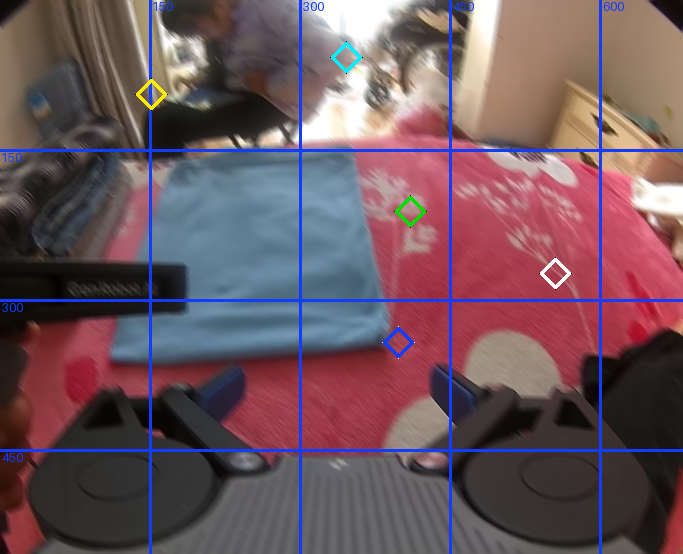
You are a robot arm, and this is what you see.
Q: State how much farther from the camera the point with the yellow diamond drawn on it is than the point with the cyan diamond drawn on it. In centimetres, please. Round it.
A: 34cm
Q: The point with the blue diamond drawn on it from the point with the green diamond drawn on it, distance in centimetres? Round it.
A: 15cm
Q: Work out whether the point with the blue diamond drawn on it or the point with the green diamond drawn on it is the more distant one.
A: the point with the green diamond drawn on it
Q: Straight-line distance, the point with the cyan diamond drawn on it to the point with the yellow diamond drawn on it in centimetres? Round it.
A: 91cm
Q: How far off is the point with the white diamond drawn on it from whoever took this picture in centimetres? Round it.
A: 28cm
